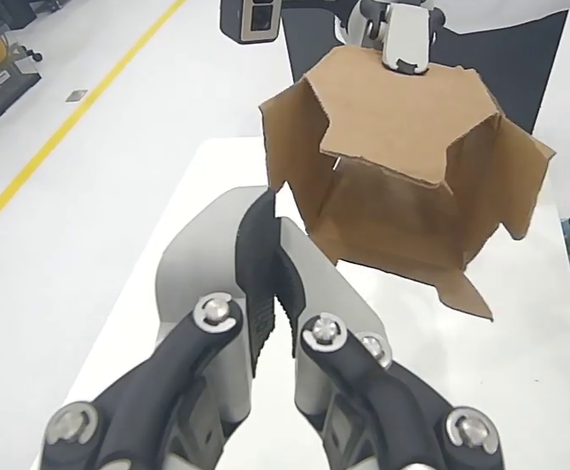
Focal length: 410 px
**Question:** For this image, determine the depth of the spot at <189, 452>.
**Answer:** Estimated at 0.078 m.

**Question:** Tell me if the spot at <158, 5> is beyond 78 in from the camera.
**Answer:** Yes

